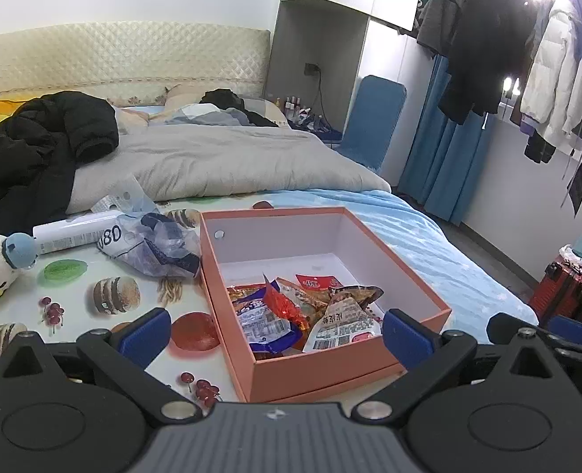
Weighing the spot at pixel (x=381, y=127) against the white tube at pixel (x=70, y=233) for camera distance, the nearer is the white tube at pixel (x=70, y=233).
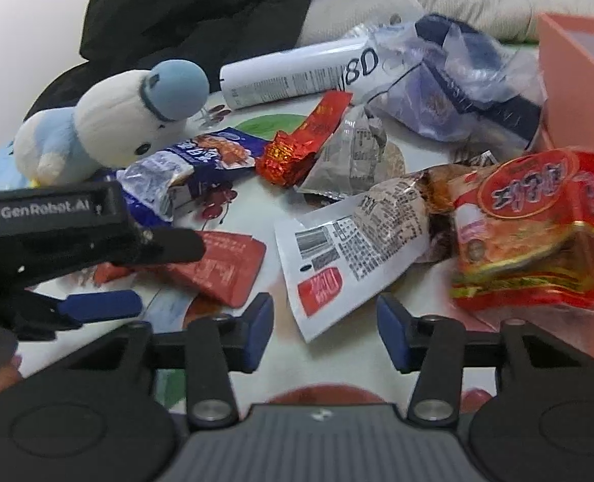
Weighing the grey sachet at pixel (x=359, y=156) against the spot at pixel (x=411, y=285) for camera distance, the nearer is the spot at pixel (x=411, y=285).
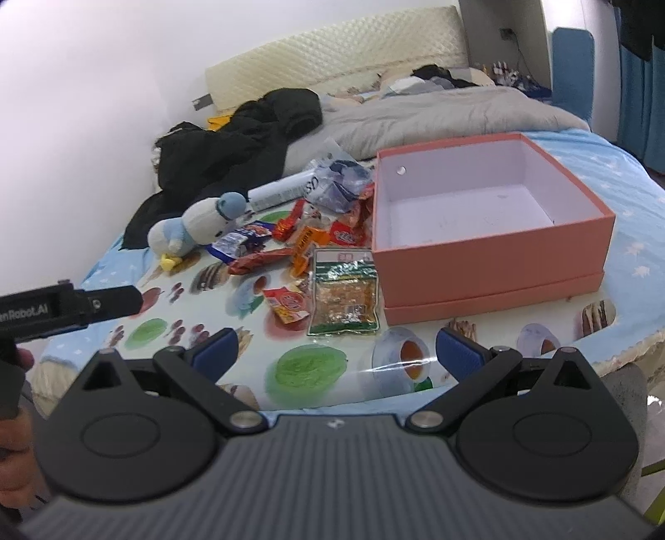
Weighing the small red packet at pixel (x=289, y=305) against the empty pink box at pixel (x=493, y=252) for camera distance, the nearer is the empty pink box.
